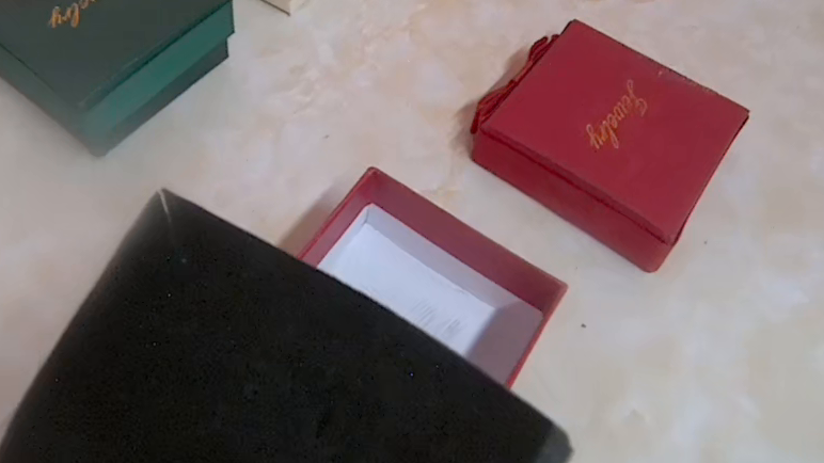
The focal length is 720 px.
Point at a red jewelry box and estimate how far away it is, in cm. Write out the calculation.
Location: (595, 130)
Edges: (507, 81), (701, 192)
Apparent size = √((701 − 507)² + (192 − 81)²) = 224 px
Physical size ≈ 8.7 cm
Depth = focal length × physical size / apparent size = 720 × 8.7 / 224 = 28.0 cm
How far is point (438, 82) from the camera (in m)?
0.338
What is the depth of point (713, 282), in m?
0.283
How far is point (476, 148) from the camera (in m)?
0.305
